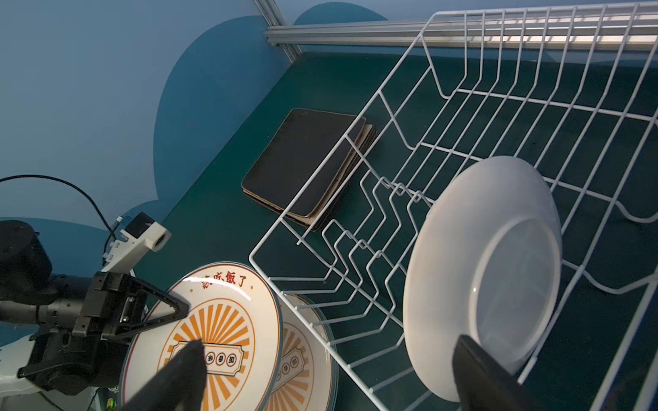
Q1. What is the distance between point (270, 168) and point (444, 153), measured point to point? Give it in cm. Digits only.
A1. 31.7

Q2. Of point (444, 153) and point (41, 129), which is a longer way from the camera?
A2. point (41, 129)

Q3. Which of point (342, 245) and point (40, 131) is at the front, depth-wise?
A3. point (342, 245)

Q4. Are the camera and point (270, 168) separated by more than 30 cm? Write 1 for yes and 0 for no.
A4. 1

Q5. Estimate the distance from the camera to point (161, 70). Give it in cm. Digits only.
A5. 66.6

